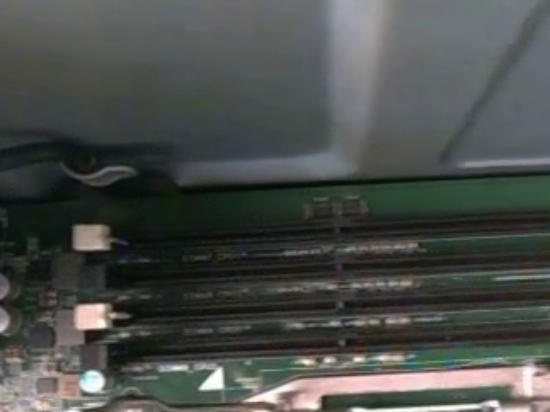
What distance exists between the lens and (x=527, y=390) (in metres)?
0.174

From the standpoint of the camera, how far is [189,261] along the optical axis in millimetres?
189

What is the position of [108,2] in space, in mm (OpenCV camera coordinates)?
(-23, -28, 96)

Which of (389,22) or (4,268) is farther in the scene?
(4,268)

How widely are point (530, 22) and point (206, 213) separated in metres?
0.116

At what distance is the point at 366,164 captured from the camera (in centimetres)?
17.8

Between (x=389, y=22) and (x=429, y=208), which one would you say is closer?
(x=389, y=22)

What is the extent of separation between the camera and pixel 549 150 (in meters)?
0.171

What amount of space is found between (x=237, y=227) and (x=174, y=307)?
1.11 inches

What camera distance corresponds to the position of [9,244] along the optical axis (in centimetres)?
19.7

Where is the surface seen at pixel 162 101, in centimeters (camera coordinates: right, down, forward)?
(-2.2, -2.0, 13.7)

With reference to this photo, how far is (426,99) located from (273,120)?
0.037 meters

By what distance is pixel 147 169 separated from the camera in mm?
187

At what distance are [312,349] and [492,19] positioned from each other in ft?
0.367

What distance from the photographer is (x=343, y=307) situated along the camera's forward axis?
18.3 centimetres

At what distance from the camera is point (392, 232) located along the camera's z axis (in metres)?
0.186

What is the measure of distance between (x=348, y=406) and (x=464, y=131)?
80 mm

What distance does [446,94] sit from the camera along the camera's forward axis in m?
0.124

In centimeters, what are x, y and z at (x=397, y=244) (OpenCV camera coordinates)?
(3.4, 1.1, 18.5)

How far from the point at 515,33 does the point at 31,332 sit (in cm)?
15.2

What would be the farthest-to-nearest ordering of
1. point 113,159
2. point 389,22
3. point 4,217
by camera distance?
point 4,217
point 113,159
point 389,22

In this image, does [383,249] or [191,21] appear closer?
[191,21]

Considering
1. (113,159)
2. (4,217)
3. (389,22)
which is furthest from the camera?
(4,217)
